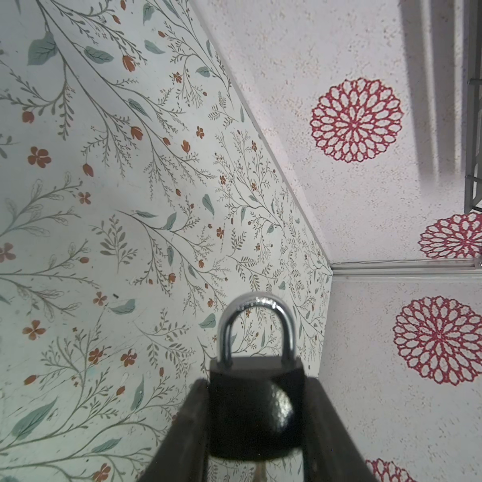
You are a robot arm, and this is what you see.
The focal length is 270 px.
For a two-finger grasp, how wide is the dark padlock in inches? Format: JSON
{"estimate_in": 1.2}
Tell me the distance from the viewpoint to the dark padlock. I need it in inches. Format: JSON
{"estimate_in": 3.3}
